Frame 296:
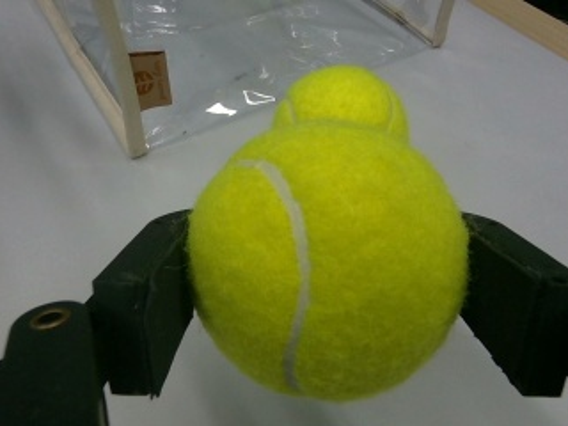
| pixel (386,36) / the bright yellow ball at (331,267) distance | 30 cm |
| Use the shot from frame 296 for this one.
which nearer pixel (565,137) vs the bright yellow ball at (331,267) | the bright yellow ball at (331,267) |
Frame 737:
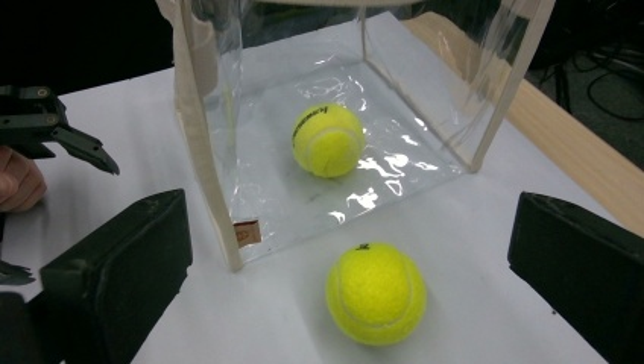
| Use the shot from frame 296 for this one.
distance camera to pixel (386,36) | 31 cm |
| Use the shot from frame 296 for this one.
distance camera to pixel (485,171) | 23 cm |
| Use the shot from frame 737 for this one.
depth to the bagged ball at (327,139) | 27 cm |
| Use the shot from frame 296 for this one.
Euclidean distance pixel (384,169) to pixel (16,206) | 21 cm |
